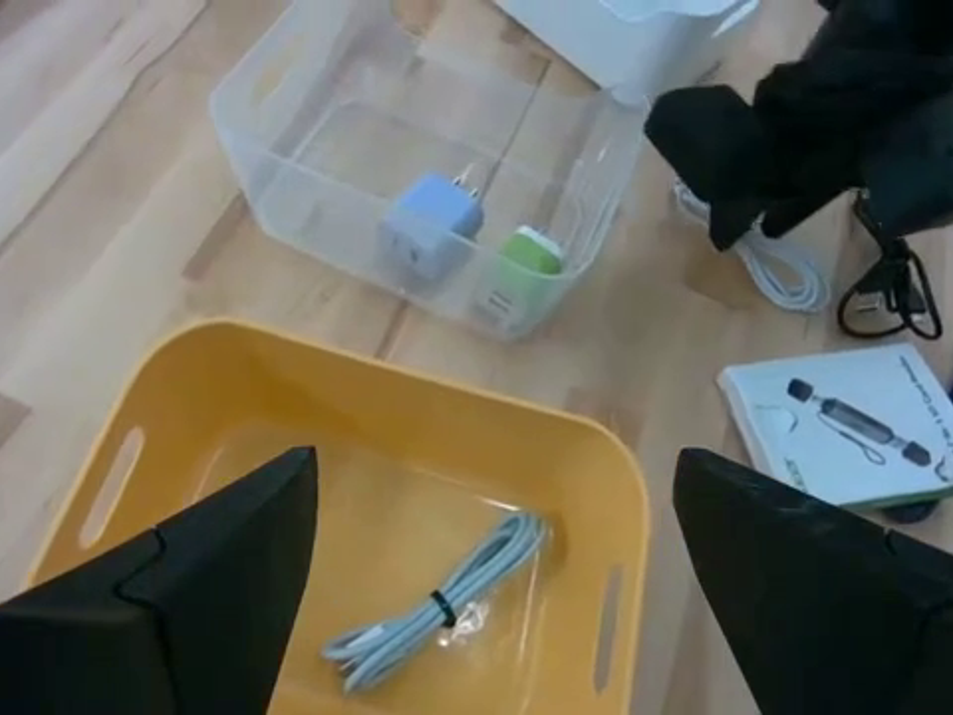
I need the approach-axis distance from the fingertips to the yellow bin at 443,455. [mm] around 180 millimeters
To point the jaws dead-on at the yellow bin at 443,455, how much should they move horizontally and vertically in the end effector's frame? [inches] left: 0.4 inches, then down: 3.6 inches
